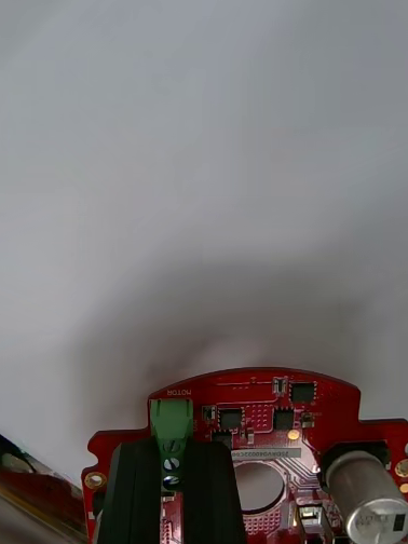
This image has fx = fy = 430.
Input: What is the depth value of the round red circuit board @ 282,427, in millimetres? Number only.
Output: 118
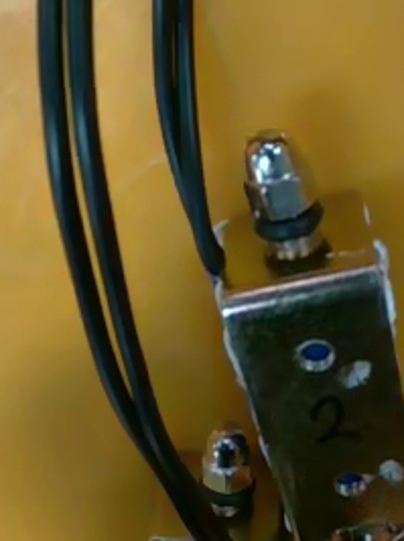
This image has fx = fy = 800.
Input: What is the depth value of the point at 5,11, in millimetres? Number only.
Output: 70
